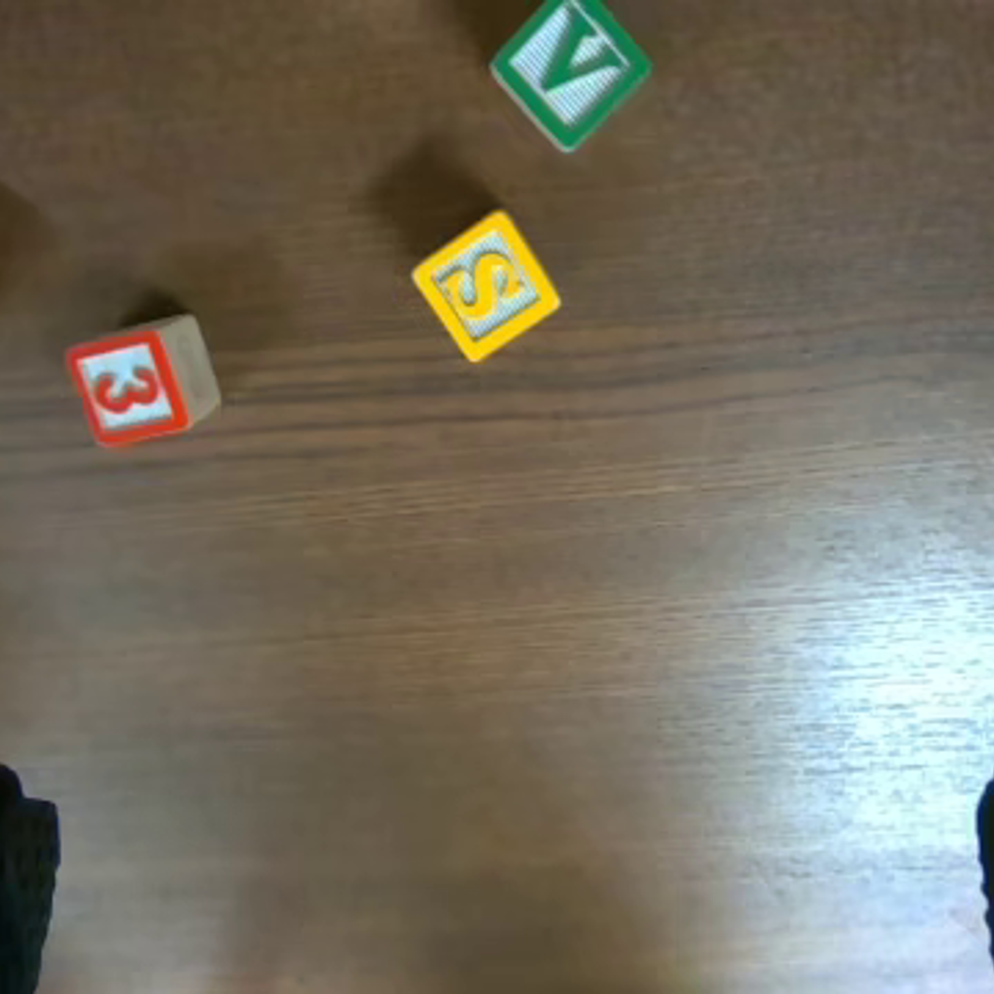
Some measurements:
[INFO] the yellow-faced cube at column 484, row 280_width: 3cm
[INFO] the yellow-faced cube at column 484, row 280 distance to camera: 24cm
